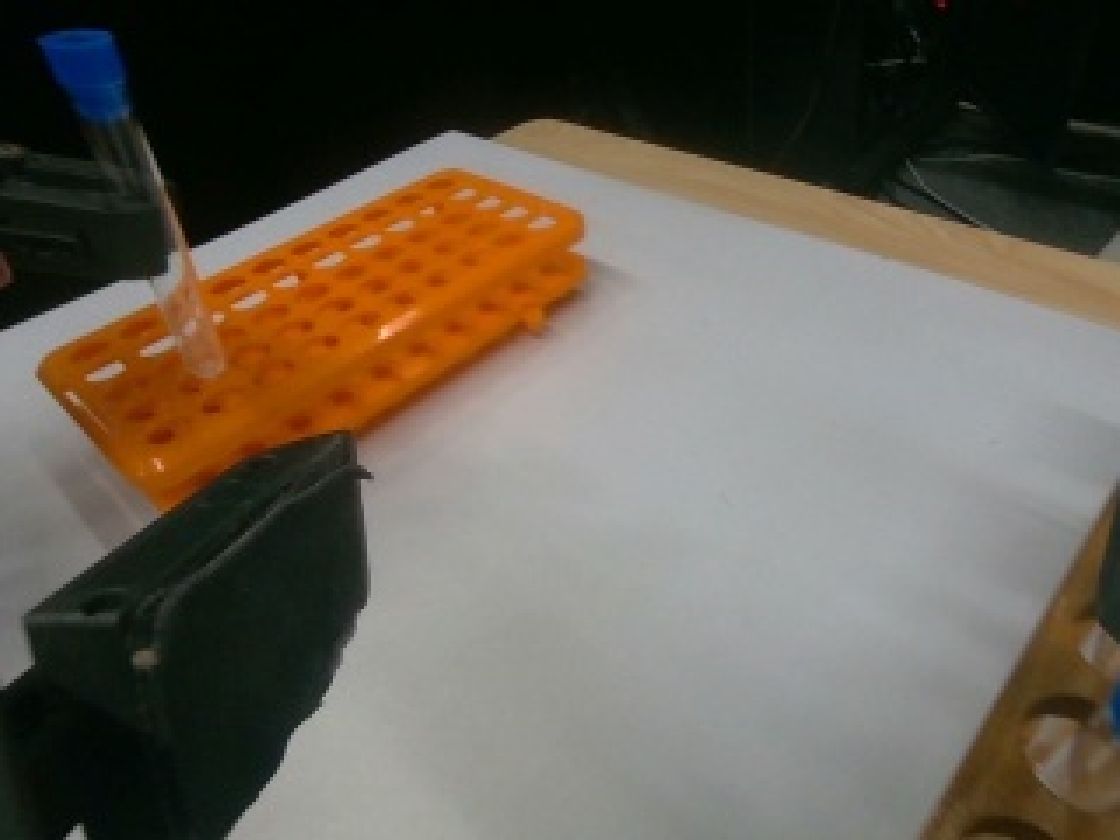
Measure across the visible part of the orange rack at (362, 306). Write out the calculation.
Physical size ≈ 23.9 cm
Edges: (97, 443), (578, 216)
Size in the image = √((578 - 97)² + (443 - 216)²) = 532 px
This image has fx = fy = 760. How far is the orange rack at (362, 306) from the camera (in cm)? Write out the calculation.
Distance from the camera = focal length × physical size / size in the image = 760 × 23.9 / 532 = 34.1 cm
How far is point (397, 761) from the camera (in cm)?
24.2
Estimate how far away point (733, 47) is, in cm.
149.2
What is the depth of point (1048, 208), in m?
1.689
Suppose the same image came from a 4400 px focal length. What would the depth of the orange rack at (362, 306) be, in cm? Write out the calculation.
Distance from the camera = focal length × physical size / size in the image = 4400 × 23.9 / 532 = 197.7 cm
